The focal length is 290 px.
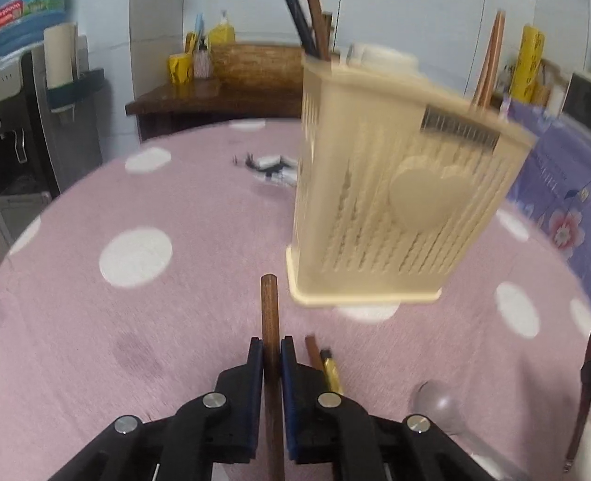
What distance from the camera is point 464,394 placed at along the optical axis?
15.8 cm

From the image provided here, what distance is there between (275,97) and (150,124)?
0.39 m

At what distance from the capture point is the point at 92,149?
0.73 metres

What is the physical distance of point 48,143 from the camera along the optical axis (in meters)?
0.52

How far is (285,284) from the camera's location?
0.22 metres

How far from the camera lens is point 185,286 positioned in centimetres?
20.2

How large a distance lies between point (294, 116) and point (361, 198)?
0.62 m

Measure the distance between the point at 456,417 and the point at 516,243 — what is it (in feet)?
0.98

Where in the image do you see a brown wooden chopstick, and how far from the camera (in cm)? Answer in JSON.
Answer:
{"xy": [270, 314], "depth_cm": 13.7}

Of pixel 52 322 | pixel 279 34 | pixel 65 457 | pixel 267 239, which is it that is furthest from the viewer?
pixel 279 34

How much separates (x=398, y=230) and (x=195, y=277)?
150mm

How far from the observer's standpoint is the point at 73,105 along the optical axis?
50.7 centimetres

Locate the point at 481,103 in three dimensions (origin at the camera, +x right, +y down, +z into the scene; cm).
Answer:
(13.7, -10.4, 16.0)

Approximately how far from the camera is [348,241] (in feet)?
0.55

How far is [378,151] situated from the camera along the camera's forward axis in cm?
12.8

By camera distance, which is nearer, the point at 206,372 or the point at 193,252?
the point at 206,372

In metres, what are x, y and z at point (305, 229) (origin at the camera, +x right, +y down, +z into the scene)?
(0.006, -0.007, 0.172)
